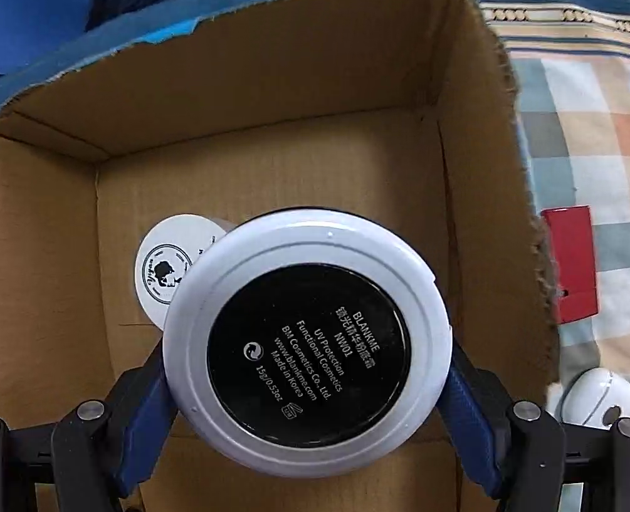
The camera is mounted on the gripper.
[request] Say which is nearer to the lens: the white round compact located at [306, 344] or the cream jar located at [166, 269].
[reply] The white round compact sits closer.
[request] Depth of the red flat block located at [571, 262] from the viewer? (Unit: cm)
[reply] It's about 19.3 centimetres away.
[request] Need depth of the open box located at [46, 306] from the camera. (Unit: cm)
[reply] Around 19.4 centimetres.
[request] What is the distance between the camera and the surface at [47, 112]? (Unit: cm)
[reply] Looks like 15.8 centimetres.
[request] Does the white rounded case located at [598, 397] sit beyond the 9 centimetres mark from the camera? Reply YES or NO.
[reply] YES.
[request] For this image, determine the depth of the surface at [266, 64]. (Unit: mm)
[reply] About 156 millimetres from the camera.
